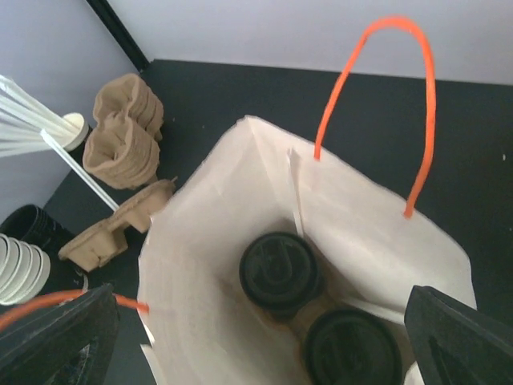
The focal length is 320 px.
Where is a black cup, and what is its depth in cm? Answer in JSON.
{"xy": [280, 276], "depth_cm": 32.9}
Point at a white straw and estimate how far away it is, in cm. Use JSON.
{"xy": [45, 135], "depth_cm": 57.7}
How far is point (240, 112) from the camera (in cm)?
64.6
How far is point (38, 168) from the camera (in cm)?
72.1
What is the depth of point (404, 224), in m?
0.20
